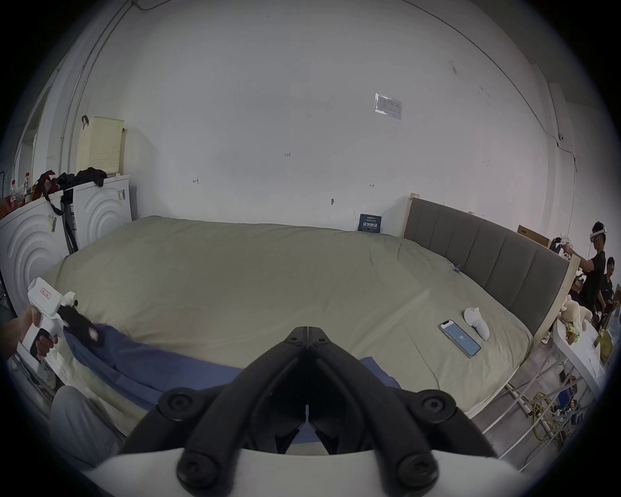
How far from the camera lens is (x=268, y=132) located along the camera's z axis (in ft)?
3.319

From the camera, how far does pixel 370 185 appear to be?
1208mm

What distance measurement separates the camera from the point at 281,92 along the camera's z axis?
91.0cm

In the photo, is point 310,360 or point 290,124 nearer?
point 310,360

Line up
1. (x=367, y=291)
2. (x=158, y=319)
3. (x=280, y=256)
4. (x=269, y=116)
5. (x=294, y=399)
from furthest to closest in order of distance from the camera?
(x=269, y=116), (x=280, y=256), (x=367, y=291), (x=158, y=319), (x=294, y=399)

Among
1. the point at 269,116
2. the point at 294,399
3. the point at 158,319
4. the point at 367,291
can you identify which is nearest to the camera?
the point at 294,399

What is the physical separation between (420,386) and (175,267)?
2.489 feet

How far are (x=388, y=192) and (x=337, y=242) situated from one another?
0.640m

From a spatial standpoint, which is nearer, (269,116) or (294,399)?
(294,399)

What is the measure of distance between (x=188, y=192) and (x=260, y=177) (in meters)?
0.548

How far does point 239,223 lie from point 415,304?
3.755ft

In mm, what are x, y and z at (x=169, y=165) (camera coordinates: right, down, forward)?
(-1028, -610, 987)

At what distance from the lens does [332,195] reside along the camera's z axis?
121.0 cm

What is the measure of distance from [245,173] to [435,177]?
146.4 cm

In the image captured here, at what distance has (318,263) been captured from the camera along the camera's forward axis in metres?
0.701

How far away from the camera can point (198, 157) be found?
100.6 centimetres

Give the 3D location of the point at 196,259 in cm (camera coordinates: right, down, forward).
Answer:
(-42.4, 3.8, 59.7)

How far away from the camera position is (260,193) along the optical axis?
1155mm

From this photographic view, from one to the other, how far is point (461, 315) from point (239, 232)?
1035 millimetres

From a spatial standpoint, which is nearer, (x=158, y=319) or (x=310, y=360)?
(x=310, y=360)

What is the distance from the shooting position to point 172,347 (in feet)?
0.864

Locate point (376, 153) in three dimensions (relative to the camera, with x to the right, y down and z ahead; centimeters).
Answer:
(46.3, -66.5, 112.3)

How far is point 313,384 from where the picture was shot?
7.8cm
